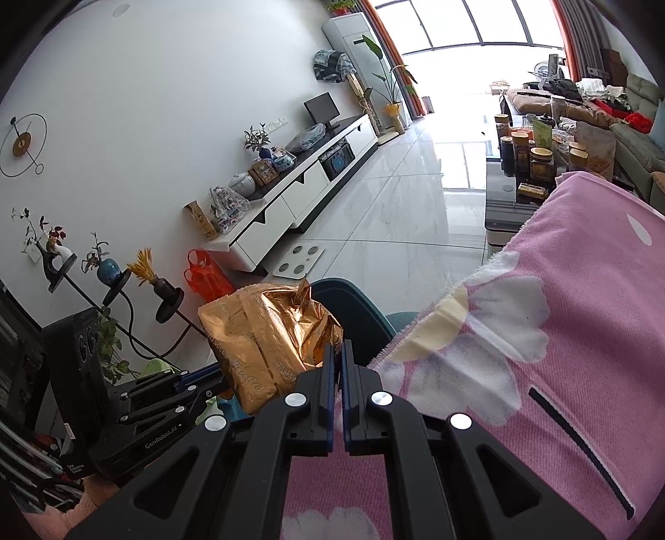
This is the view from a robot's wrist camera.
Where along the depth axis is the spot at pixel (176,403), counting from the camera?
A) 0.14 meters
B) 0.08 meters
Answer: A
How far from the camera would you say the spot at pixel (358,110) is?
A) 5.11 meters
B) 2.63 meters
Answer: B
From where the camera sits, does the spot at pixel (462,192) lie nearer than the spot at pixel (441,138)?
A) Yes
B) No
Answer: A
